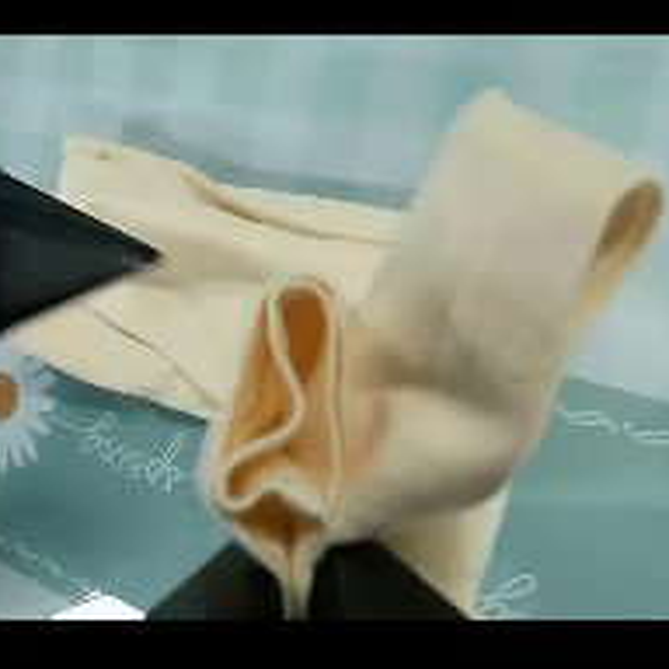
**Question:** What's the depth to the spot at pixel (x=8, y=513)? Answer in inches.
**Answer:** 24.4in.

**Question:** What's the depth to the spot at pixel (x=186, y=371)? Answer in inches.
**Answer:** 20.9in.

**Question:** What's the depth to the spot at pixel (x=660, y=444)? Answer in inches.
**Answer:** 16.1in.

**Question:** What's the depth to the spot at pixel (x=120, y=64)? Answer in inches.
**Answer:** 23.1in.

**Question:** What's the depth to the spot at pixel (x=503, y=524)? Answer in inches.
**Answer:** 17.4in.

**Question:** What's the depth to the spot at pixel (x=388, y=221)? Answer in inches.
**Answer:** 18.8in.

